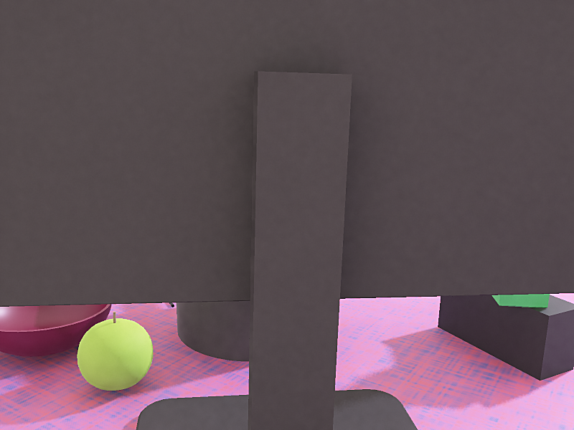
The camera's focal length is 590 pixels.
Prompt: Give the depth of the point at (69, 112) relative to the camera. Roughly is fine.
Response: approximately 14 inches

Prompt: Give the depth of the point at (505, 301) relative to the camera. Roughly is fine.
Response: approximately 22 inches

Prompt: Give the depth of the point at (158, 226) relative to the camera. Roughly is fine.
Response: approximately 15 inches

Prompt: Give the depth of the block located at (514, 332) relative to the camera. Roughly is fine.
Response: approximately 23 inches

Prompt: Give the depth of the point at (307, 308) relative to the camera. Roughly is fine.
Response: approximately 15 inches

